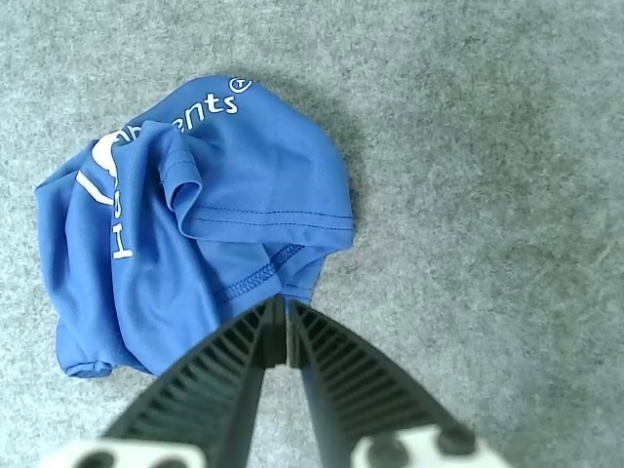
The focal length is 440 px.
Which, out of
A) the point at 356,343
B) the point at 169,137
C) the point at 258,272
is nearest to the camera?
the point at 356,343

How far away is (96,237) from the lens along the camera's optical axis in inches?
9.64

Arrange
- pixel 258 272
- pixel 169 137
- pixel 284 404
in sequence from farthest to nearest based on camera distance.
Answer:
pixel 284 404 > pixel 258 272 > pixel 169 137

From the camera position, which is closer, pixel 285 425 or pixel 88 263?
pixel 88 263

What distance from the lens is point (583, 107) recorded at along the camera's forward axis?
24.7 centimetres

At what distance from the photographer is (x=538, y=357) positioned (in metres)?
0.257

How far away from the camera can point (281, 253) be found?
24.3cm

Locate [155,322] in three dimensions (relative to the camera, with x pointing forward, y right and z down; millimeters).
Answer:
(241, -84, 48)

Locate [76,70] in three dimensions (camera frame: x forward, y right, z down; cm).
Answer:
(28.3, -14.9, -10.5)

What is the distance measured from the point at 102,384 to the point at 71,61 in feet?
0.691

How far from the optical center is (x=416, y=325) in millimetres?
265

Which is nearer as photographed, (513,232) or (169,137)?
(169,137)

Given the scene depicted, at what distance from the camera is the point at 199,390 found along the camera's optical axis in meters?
0.092

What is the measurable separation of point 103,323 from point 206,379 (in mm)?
177

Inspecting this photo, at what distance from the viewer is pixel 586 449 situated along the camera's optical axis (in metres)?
0.257

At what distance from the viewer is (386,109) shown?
10.25 inches

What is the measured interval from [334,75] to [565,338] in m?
0.204

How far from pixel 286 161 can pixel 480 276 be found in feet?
0.436

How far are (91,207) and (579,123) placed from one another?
27.7cm

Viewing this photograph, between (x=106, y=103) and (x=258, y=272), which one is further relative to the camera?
(x=106, y=103)

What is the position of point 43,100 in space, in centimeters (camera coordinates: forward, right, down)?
(28.6, -17.3, -8.7)

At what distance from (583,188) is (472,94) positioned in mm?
82

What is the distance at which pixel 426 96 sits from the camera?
257 millimetres
